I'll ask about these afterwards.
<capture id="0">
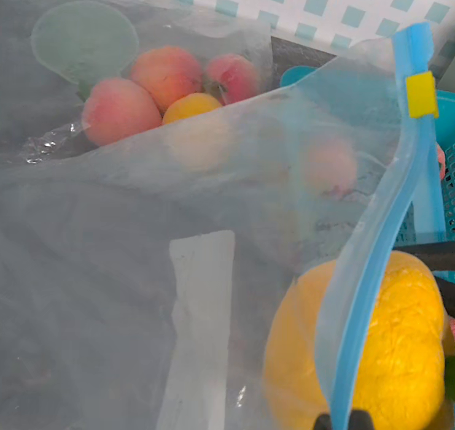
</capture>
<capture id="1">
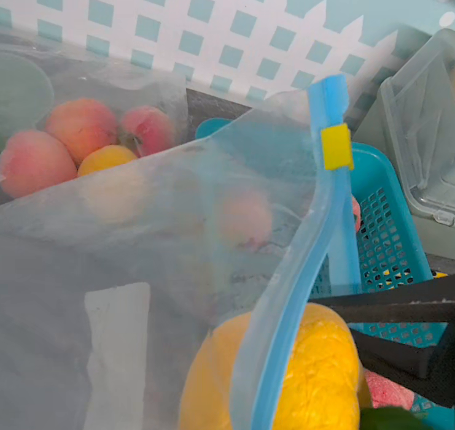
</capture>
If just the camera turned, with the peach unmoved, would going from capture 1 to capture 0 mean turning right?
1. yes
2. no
2
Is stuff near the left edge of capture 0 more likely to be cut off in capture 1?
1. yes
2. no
1
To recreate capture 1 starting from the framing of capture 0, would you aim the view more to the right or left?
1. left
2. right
2
